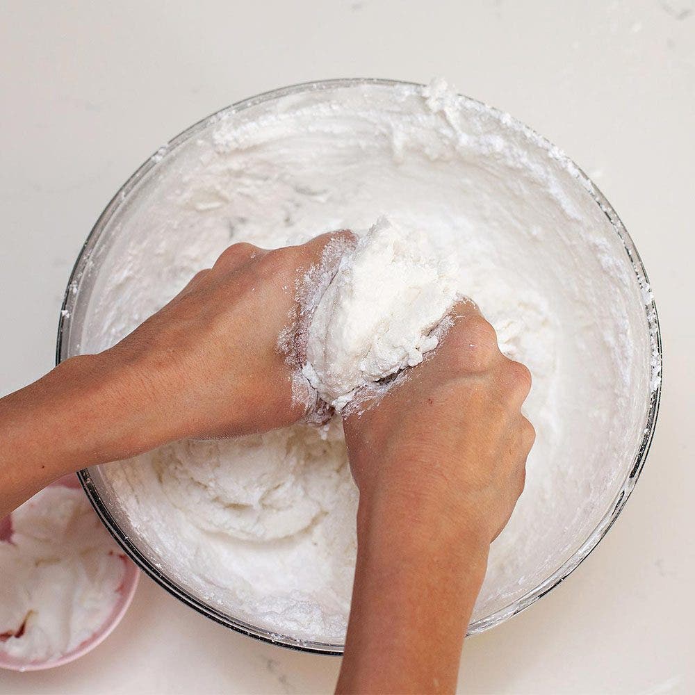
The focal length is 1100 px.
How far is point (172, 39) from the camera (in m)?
0.642
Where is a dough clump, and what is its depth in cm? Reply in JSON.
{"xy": [379, 312], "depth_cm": 50.1}
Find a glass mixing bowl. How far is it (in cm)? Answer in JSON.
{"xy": [277, 100], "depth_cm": 55.8}
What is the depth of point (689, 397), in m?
0.586
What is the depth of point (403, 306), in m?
0.507
